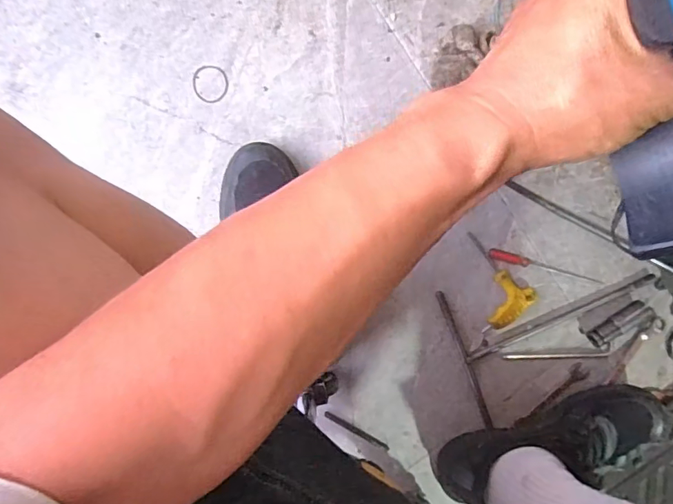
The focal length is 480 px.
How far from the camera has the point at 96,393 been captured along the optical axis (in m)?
0.154

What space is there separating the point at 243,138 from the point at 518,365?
467mm

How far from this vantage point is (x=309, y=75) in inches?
24.13

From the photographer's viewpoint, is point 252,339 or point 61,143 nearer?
point 252,339

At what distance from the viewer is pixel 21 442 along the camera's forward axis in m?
0.146

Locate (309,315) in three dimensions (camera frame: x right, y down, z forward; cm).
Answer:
(-1.0, 2.4, 18.4)

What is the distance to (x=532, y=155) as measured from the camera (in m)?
0.217

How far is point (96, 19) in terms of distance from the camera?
0.597m

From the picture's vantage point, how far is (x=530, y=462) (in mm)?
538

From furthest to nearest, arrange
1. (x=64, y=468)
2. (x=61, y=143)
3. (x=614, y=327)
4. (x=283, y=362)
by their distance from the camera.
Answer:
(x=614, y=327) > (x=61, y=143) > (x=283, y=362) > (x=64, y=468)

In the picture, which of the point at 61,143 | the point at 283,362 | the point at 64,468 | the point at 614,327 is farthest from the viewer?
the point at 614,327

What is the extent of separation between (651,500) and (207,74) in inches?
31.23

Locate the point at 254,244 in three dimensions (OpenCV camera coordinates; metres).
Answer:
(-0.031, -0.003, 0.184)

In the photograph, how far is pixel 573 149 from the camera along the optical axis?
0.717 feet

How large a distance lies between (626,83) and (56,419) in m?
0.247

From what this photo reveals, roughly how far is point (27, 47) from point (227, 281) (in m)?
0.599

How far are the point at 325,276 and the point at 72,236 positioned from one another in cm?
12.2

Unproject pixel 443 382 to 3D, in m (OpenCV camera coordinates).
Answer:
(0.142, 0.174, 0.641)

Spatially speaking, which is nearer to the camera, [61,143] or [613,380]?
[61,143]

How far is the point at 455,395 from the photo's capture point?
25.33 inches

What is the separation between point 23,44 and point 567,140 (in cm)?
65.0

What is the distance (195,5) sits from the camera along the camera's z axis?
1.978ft

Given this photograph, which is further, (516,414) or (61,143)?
(516,414)
